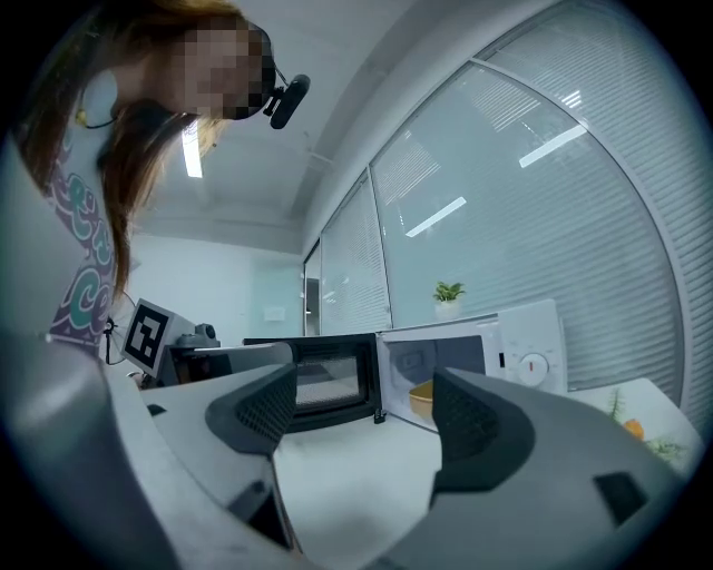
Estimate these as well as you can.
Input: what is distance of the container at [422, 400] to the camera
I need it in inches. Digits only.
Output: 11.3
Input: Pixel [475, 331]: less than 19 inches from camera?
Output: Yes
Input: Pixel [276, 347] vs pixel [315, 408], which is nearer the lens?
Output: pixel [276, 347]
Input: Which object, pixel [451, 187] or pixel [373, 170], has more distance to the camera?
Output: pixel [373, 170]
